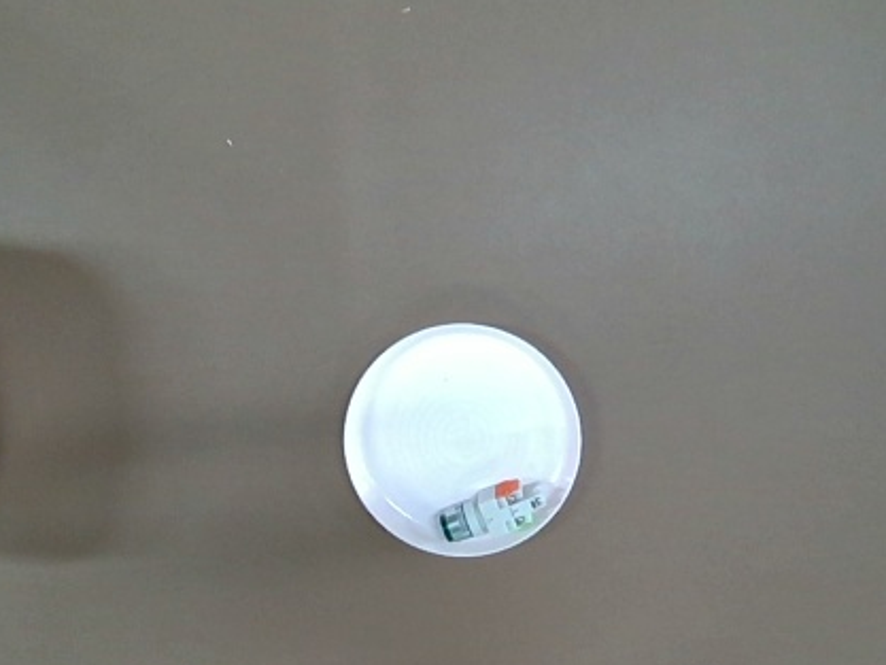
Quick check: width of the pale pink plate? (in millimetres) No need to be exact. 186
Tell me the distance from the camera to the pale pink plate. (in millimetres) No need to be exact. 654
